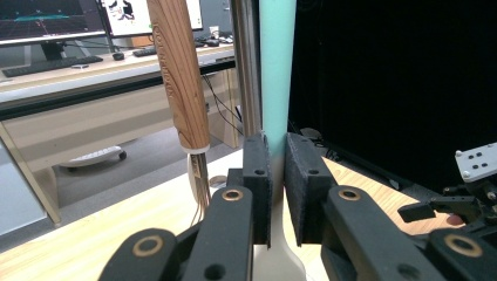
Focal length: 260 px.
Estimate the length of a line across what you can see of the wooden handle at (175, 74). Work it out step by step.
Actual size ≈ 1.8 cm
Edge pixels: (163, 77), (198, 70)
Apparent size = √((198 − 163)² + (77 − 70)²) = 36 px
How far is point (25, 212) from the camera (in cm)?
122.1
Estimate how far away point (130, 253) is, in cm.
5.3
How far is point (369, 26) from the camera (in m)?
1.164
